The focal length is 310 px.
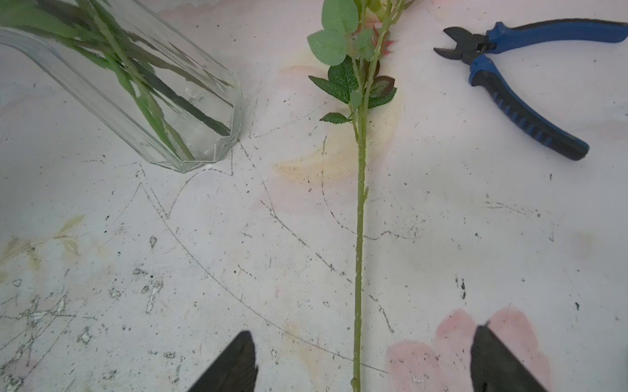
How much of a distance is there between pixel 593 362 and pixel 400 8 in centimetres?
29.6

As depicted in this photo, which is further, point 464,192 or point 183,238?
point 183,238

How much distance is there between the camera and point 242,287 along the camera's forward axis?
27.4 cm

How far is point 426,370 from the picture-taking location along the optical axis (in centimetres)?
20.9

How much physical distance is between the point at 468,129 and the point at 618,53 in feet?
0.458

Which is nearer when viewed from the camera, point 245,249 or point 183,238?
point 245,249

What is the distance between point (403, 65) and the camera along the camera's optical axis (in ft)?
0.938

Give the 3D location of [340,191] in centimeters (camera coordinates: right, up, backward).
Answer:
(2.5, 0.4, -26.9)

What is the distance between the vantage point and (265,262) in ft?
0.900

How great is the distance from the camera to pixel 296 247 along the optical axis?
0.269 m

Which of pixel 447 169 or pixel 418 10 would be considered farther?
pixel 418 10

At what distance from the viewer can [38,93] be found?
46.1 centimetres

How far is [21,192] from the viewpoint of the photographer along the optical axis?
40.4 centimetres

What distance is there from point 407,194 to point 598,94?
0.570 ft

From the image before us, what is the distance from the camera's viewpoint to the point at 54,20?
7.50 inches

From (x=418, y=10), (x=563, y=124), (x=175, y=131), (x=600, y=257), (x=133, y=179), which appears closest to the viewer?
(x=600, y=257)

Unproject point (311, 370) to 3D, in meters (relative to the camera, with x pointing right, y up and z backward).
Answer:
(0.001, -0.117, -0.236)

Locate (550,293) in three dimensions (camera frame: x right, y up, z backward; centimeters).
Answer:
(16.2, -6.3, -19.4)

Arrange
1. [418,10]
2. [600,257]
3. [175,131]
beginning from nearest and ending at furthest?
[600,257]
[175,131]
[418,10]

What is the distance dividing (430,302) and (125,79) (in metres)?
0.264

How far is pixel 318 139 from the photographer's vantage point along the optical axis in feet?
0.963

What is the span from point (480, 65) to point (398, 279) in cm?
17.6

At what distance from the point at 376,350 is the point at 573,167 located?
0.641ft
